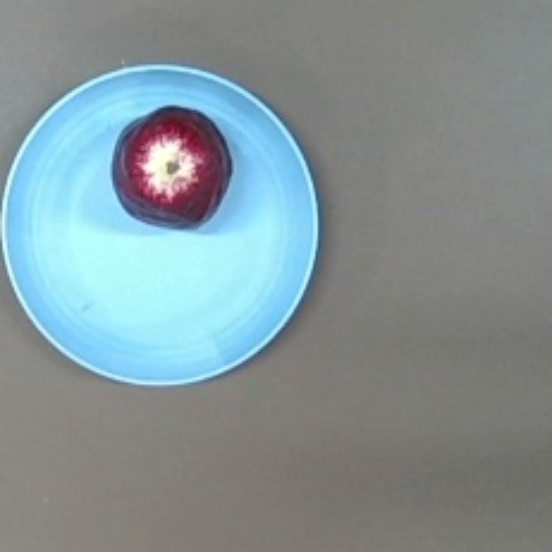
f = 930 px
Which object has the smaller footprint in reality, the blue plate at 146,304 or the apple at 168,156? The apple
Hey, the place where the apple at 168,156 is: how would the blue plate at 146,304 have to move to get there, in the camera's left/right, up/down and forward/back? 13 millimetres right / 75 millimetres up / 97 millimetres back
